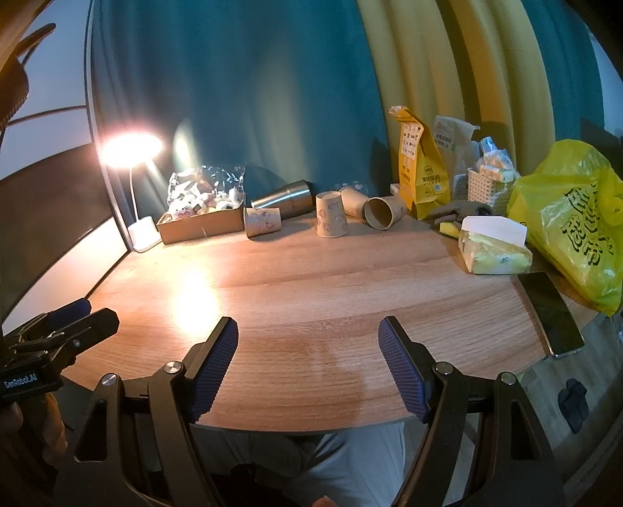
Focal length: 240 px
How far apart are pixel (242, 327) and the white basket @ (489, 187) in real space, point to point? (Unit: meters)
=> about 0.528m
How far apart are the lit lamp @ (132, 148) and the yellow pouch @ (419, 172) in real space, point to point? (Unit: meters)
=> about 0.757m
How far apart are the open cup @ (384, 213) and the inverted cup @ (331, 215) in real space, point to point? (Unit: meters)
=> about 0.124m
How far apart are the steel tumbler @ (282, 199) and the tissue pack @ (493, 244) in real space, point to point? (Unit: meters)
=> about 0.489m
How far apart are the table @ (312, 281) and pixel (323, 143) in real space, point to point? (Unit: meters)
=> about 0.420m
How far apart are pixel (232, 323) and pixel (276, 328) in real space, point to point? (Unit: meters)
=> about 0.209m
